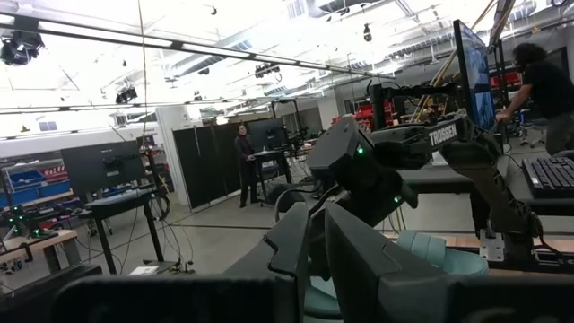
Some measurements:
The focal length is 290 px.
What's the z-distance of the monitor at (104, 165) from the camera? -> The monitor at (104, 165) sits about 2.8 m away.
Before I do anything, I need to know how wide the monitor at (104, 165) is. -> About 0.4 m.
